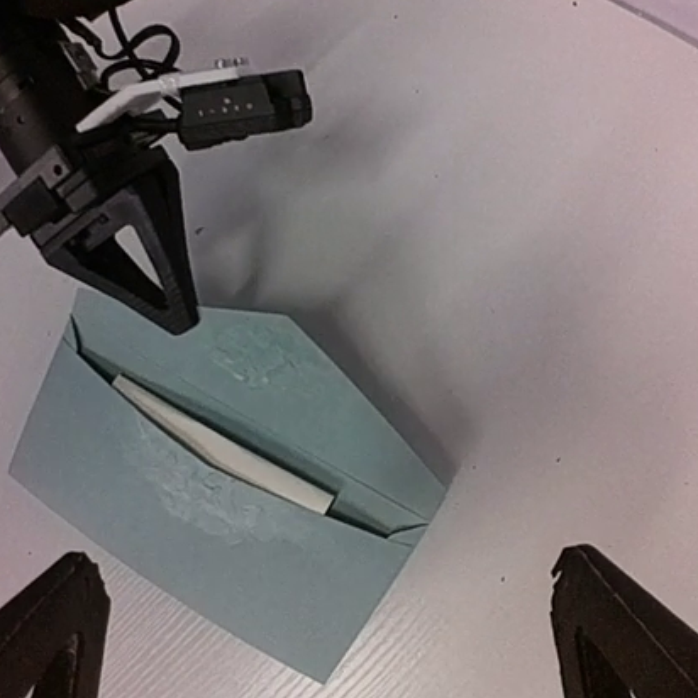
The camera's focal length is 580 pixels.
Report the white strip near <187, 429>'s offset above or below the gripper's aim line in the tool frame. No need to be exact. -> Go 0.12m down.
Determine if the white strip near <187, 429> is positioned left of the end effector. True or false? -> True
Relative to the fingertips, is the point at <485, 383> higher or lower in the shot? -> The point at <485, 383> is higher in the shot.
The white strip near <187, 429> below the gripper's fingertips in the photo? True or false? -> False.
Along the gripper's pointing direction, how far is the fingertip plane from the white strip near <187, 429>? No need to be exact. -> Something like 0.19m.
